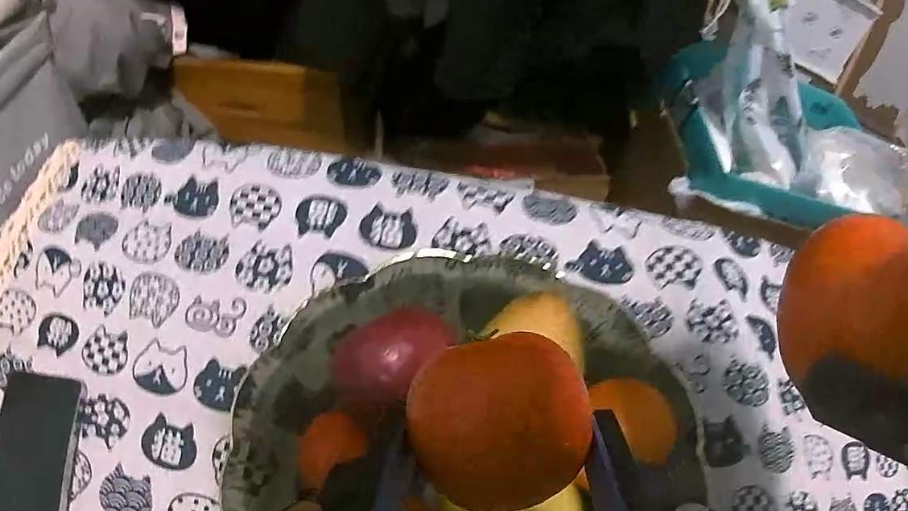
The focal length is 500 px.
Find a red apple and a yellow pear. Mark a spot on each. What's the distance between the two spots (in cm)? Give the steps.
Red apple: at (394, 354), depth ≈ 22.6 cm
Yellow pear: at (538, 318), depth ≈ 24.8 cm
Gap in the image plane ≈ 7.0 cm
Depth gap = 24.8 - 22.6 = 2.2 cm
Straight-line distance = √(gap in the image plane² + depth gap²) = √(7.0² + 2.2²) = 7.3 cm
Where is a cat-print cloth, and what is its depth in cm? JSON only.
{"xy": [192, 263], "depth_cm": 29.5}
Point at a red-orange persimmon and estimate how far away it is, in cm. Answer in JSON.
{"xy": [498, 421], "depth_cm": 9.7}
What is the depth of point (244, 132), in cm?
74.8
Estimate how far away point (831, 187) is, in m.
0.511
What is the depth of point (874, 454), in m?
0.305
